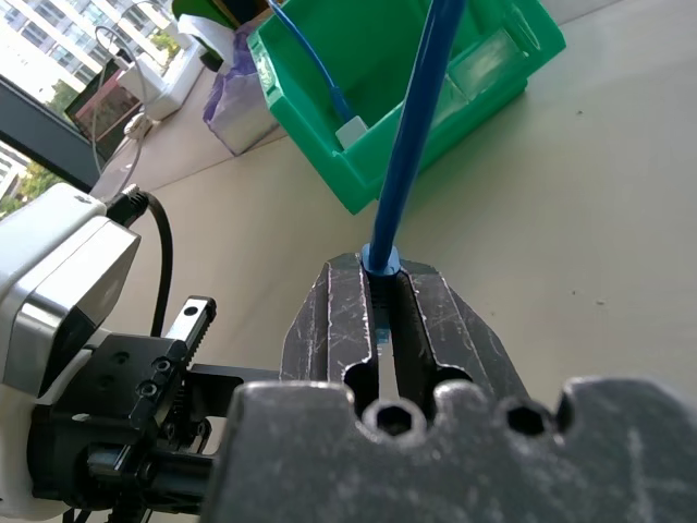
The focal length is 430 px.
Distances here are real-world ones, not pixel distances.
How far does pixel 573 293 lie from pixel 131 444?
0.156 metres

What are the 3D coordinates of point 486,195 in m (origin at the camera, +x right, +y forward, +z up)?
(0.065, 0.198, 0.029)

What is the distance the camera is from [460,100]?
0.717 ft

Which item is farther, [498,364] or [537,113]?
[537,113]

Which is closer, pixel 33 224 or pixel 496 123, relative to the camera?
pixel 33 224

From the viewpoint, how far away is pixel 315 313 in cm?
7.3

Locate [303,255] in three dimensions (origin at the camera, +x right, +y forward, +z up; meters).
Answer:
(-0.025, 0.257, 0.002)

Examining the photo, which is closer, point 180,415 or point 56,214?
point 56,214

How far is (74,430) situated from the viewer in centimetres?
13.3

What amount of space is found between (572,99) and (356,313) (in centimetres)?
18.1

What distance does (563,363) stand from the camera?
140 mm

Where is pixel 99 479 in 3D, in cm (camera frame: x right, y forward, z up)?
(-7.9, 13.6, -7.1)

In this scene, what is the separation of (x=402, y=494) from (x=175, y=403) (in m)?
0.145

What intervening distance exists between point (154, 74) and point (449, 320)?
0.731 meters

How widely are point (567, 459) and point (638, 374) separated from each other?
0.364 ft

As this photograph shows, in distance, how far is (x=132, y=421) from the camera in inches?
5.22

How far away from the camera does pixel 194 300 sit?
201 millimetres

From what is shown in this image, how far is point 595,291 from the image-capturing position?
147 millimetres

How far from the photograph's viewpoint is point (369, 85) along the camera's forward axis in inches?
12.56

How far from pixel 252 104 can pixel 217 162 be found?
2.93 inches

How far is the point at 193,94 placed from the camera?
675mm

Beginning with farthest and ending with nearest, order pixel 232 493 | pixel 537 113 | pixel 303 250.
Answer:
1. pixel 303 250
2. pixel 537 113
3. pixel 232 493

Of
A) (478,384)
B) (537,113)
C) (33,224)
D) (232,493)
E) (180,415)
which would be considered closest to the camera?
(232,493)
